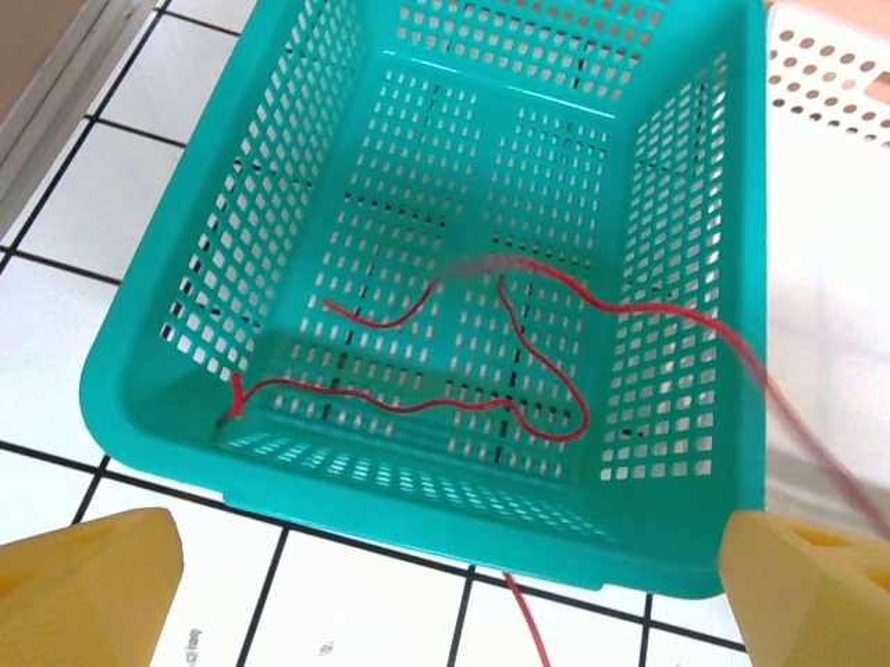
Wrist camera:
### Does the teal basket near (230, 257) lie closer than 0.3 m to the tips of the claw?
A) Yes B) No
A

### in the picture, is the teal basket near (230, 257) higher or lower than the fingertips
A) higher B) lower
A

